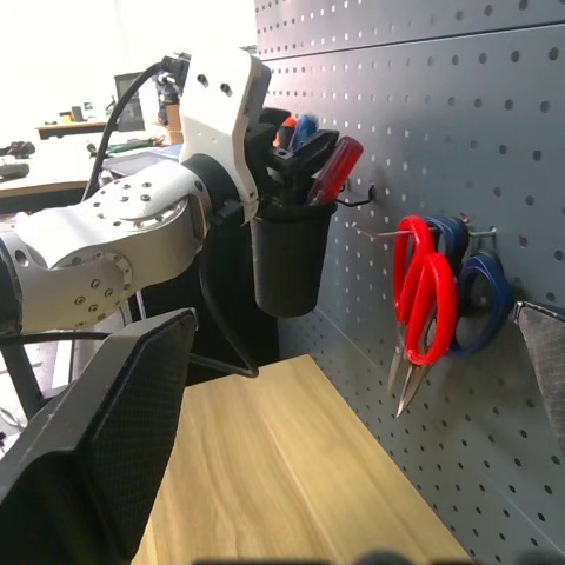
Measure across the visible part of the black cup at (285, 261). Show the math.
True size ≈ 6.1 cm
Opposite edges: (253, 263), (323, 259)
Apparent size = √((323 − 253)² + (263 − 259)²) = 70 px
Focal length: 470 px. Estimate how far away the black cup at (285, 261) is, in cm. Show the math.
Distance = focal length × true size ÷ apparent size = 470 × 6.1 ÷ 70 = 41.0 cm
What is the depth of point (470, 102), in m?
0.273
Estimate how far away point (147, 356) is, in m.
0.079
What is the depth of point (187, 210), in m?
0.277
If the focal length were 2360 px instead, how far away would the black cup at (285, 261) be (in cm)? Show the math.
Distance = focal length × true size ÷ apparent size = 2360 × 6.1 ÷ 70 = 205.7 cm
